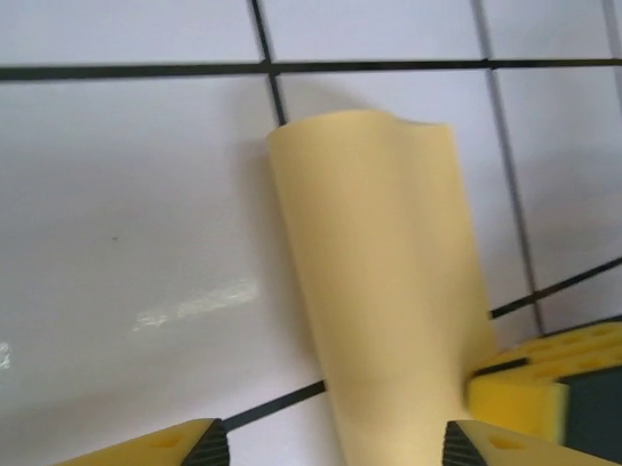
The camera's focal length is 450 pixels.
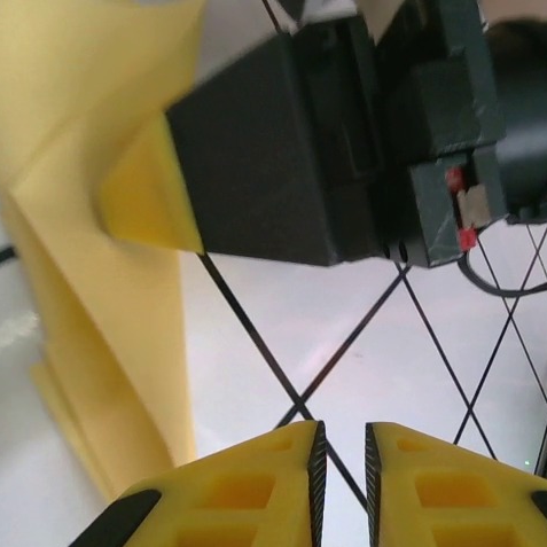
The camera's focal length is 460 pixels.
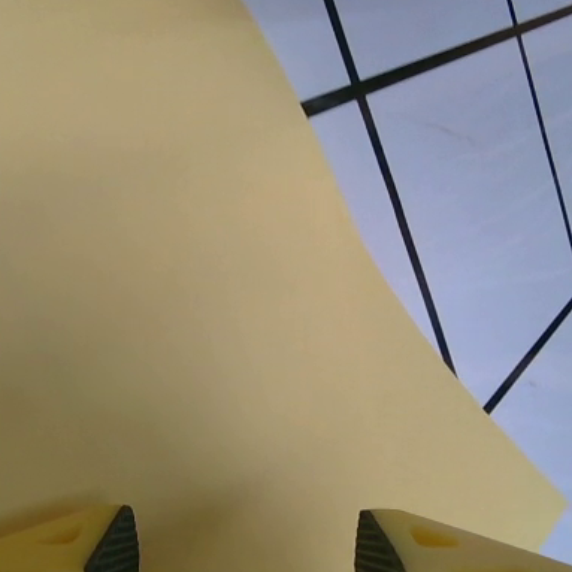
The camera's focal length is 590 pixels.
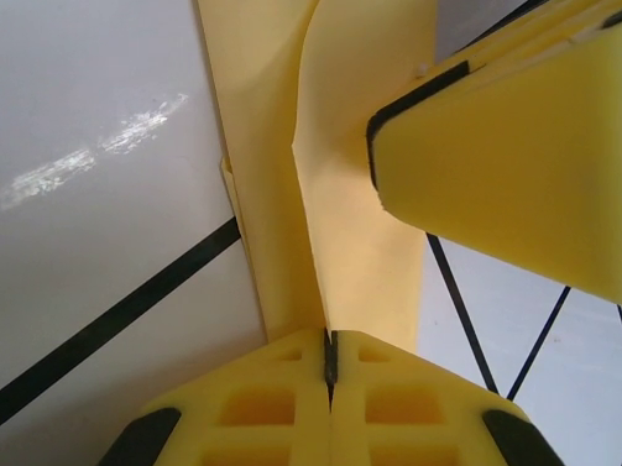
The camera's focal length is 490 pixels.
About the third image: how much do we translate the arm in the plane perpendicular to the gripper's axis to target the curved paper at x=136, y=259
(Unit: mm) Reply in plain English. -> For a straight-on approach to the curved paper at x=136, y=259, shift the end effector 19 mm left and 36 mm up.
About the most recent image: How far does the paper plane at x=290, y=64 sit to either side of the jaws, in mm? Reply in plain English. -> I need to move sideways to line up with the paper plane at x=290, y=64, and the move is 8 mm left.
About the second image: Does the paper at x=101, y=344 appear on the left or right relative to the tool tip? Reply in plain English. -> Aligning the TCP with the paper at x=101, y=344 requires a shift to the left.
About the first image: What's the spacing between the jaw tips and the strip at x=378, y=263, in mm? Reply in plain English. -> Measured at the fingertips, my distance to the strip at x=378, y=263 is 61 mm.
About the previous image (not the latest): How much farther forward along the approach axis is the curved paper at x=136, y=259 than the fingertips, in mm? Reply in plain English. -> The curved paper at x=136, y=259 lies ahead of the gripper tips, along the gripper axis, by 30 mm.
